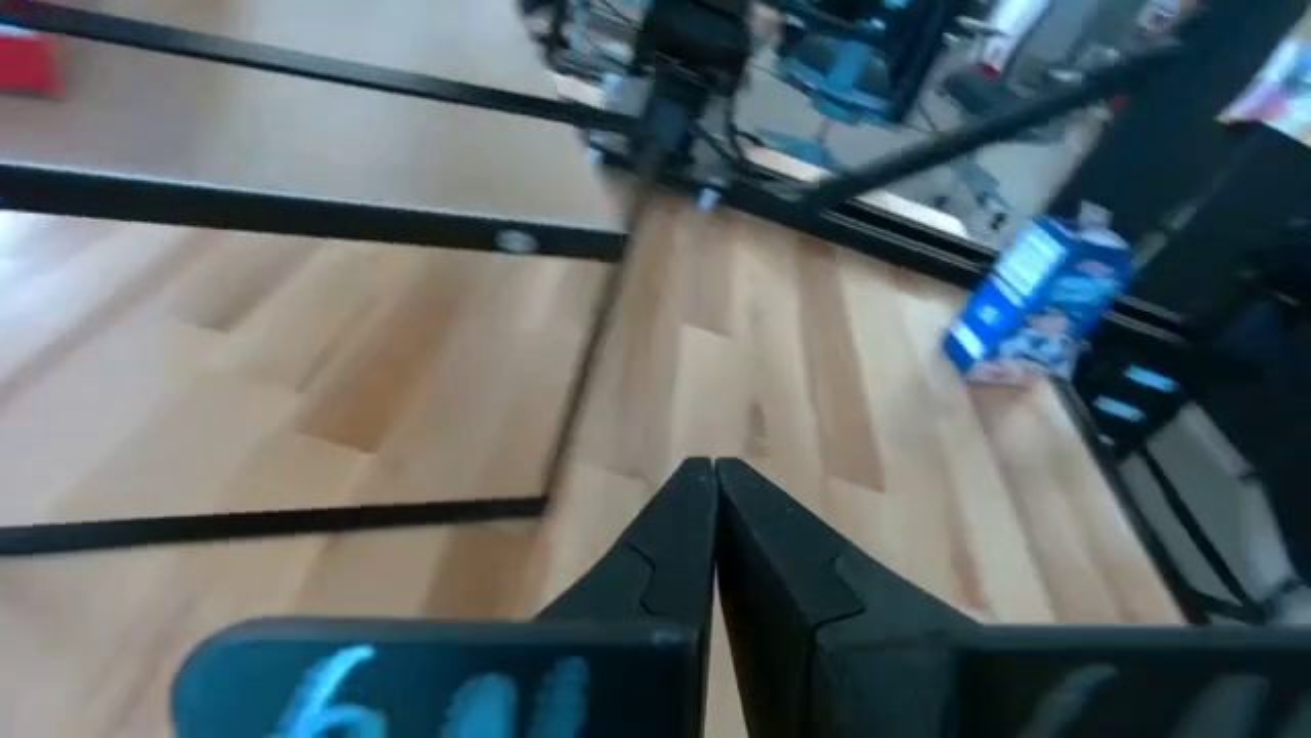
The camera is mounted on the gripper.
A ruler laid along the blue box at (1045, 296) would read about 12.8 centimetres.
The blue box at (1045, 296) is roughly 8.6 centimetres across.
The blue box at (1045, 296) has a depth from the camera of 45.5 centimetres.
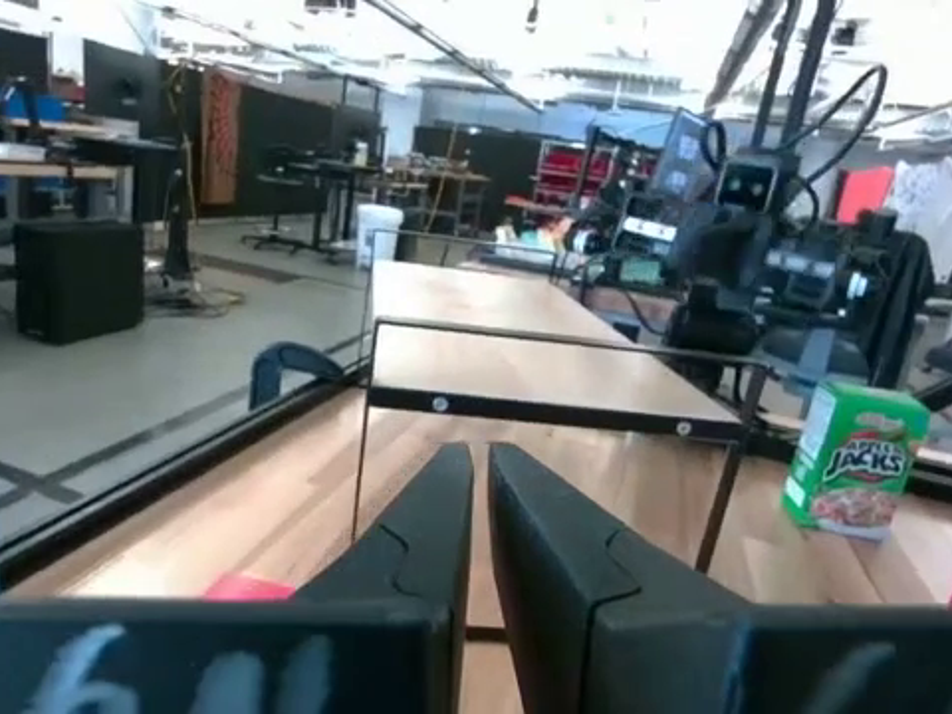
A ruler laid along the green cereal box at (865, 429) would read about 12.7 centimetres.
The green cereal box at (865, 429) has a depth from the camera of 52.9 centimetres.
